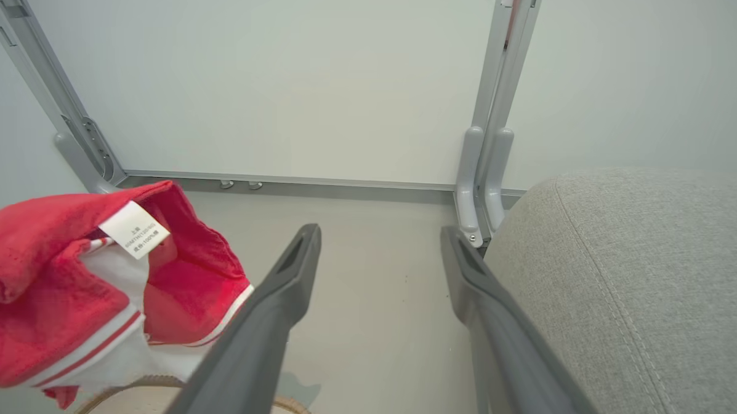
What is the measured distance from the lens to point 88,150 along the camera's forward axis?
744mm

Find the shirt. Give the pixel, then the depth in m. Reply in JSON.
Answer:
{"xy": [37, 295], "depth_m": 0.154}

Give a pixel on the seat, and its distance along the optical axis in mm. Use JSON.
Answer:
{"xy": [640, 282], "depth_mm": 221}

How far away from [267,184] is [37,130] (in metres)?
0.51

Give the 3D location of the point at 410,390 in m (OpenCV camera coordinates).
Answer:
(0.068, 0.293, 0.475)

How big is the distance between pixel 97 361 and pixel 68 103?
2.714 feet

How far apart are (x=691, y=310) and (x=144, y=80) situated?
0.95 metres

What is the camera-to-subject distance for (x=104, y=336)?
0.17 metres

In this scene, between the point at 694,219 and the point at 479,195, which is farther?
the point at 479,195

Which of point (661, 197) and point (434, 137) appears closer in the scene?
point (661, 197)

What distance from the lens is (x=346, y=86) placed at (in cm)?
64.4

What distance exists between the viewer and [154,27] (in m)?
0.60

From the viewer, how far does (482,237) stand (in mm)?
650

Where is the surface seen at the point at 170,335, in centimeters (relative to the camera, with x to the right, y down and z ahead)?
(-18.1, 11.8, 27.2)

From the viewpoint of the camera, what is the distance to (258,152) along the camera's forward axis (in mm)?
771

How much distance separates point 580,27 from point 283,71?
574 mm

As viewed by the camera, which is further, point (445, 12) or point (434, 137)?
point (434, 137)

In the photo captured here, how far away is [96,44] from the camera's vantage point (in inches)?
24.81

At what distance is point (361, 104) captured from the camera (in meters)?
0.67
